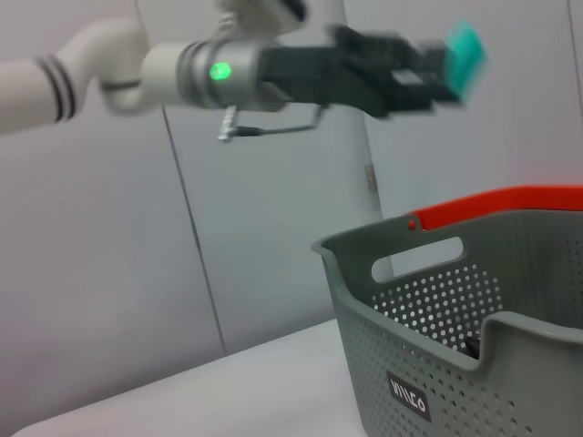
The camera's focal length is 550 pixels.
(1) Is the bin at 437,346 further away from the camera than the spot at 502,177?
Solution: no
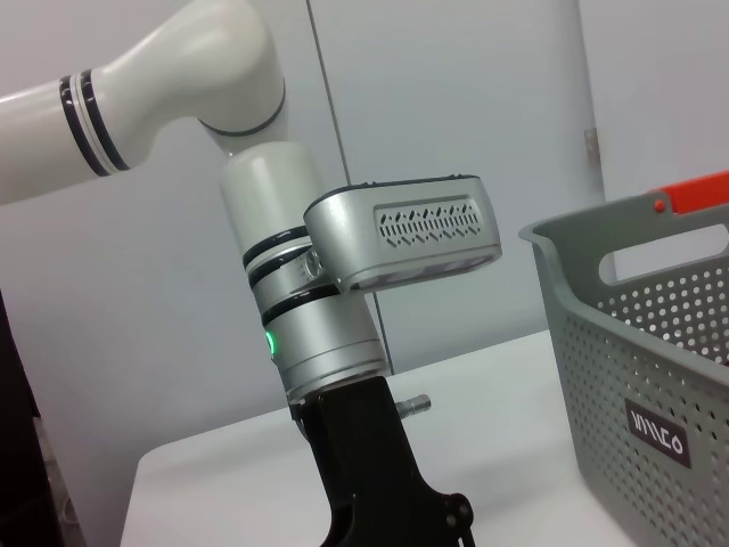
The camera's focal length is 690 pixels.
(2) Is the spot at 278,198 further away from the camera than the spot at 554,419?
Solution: no
